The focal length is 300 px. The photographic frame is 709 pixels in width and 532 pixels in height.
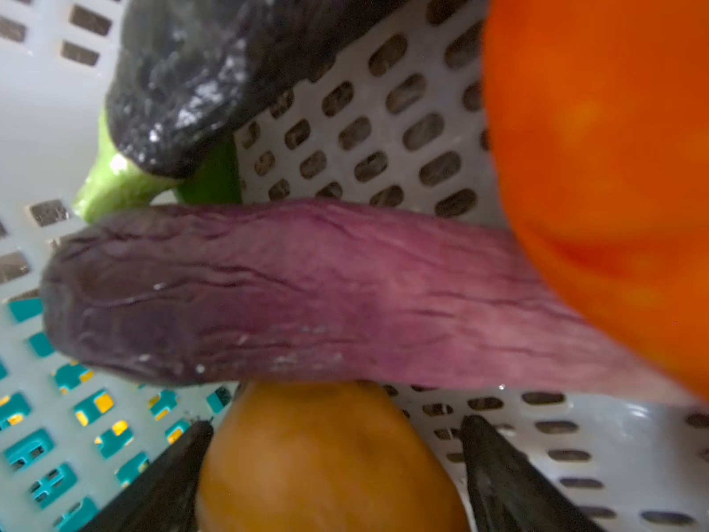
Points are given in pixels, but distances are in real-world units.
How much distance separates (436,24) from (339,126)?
0.101ft

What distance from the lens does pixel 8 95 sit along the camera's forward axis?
67 mm

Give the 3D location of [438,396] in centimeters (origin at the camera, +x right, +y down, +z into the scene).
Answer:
(2.8, 4.0, 10.1)

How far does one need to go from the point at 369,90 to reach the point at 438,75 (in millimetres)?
17

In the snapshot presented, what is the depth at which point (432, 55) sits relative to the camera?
0.227 feet

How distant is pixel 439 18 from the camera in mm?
67

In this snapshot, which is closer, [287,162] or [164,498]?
[164,498]

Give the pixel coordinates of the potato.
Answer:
(328, 465)

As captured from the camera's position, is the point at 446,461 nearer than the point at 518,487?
No

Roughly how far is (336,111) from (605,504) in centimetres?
12.9

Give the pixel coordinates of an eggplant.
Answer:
[305, 294]

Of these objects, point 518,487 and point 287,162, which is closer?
point 518,487

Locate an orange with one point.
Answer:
[627,183]

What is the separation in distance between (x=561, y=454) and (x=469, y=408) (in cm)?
2.6

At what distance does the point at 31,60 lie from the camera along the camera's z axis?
6.7 centimetres

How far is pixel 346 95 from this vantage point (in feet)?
0.261

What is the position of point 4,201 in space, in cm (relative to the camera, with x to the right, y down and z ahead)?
(-9.2, -1.6, 7.3)

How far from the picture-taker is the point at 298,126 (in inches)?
3.47

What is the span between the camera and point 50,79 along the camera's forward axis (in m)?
0.071

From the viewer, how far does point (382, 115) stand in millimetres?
78
